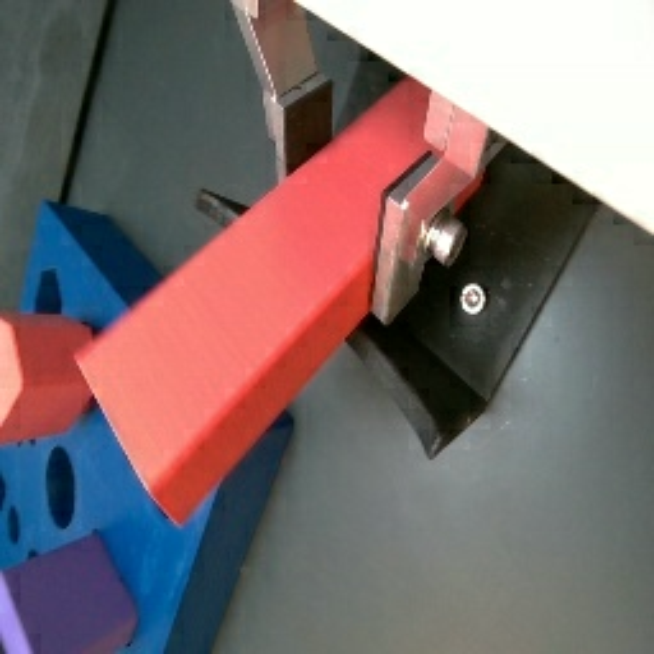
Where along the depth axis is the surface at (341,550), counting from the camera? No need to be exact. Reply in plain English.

From the viewpoint of this photo, the surface at (341,550) is 21 cm away.

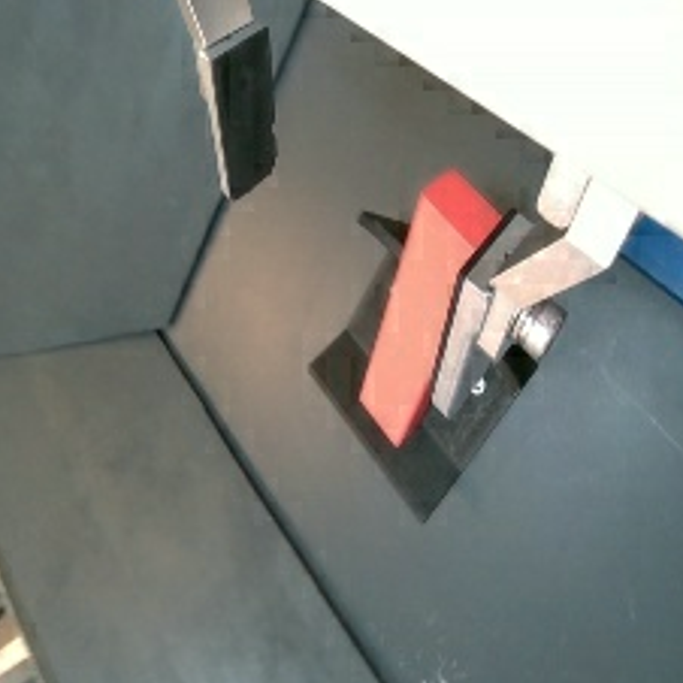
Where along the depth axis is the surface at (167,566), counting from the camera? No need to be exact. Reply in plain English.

From the viewpoint of this photo, the surface at (167,566) is 40 cm away.

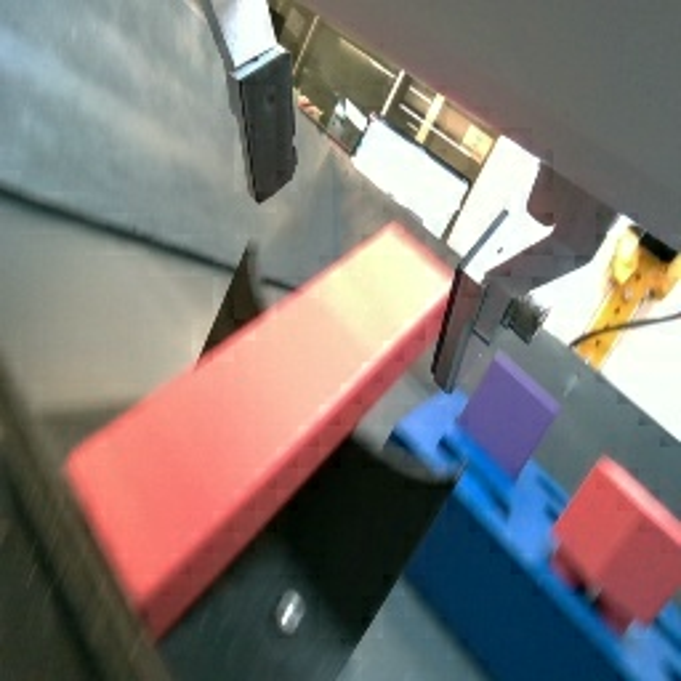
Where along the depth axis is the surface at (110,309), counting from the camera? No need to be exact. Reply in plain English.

From the viewpoint of this photo, the surface at (110,309) is 24 cm away.

